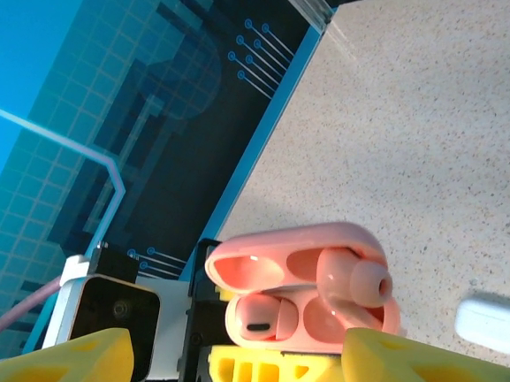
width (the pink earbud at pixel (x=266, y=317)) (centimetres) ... 1.5
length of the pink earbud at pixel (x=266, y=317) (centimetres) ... 2.1
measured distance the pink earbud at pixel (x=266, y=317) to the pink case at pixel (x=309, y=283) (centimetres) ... 2.0
